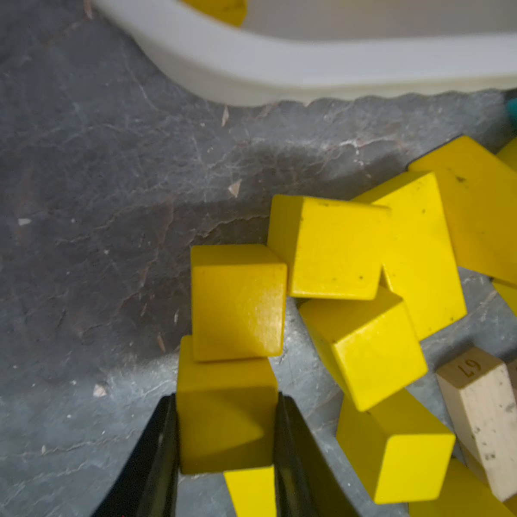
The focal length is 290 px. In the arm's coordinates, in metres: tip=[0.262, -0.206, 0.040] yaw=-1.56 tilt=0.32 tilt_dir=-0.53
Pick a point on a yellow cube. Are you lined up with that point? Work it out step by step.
Yellow cube: pixel (225, 425)
Spot straight below the gripper: (224, 414)
Error right in the image ≈ -0.002 m
Error up in the image ≈ 0.006 m (measured in the arm's xy plane; from this camera angle, the point appears below the landing spot)
Image right, in the arm's axes = (cos(yaw), sin(yaw)) = (cos(-1.56), sin(-1.56)) = (0.011, -1.000)
Image up, in the arm's axes = (-sin(yaw), cos(yaw)) = (1.000, 0.011)
Move = error right * image right + error up * image up = -0.002 * (0.011, -1.000) + 0.006 * (1.000, 0.011) = (0.006, 0.002) m
Goal = tip + move = (0.262, -0.206) + (0.006, 0.002) = (0.268, -0.204) m
Distance to move = sqrt(0.006^2 + 0.002^2) = 0.006 m
Lined up (within 0.02 m)? 0.006 < 0.02, so yes
